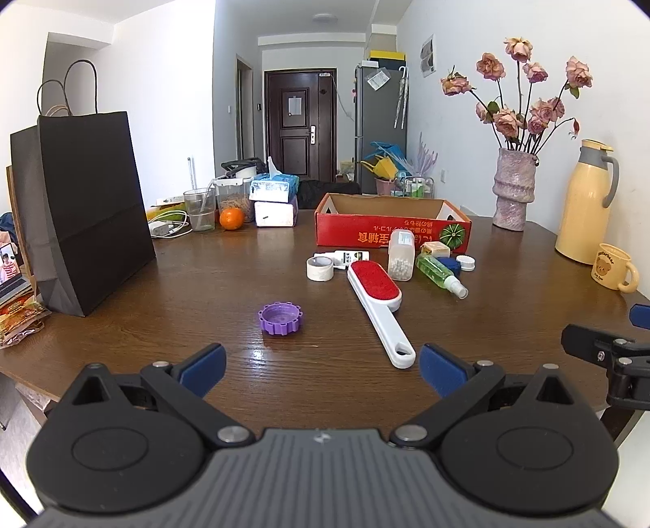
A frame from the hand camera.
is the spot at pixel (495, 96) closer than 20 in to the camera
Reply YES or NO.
NO
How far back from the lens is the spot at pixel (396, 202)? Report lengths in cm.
78.6 cm
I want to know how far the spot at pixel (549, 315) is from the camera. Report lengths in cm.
37.8 cm
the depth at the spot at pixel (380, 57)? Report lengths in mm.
2741 mm
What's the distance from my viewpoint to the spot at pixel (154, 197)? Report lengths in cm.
283.8 cm
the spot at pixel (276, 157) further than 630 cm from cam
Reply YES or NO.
NO
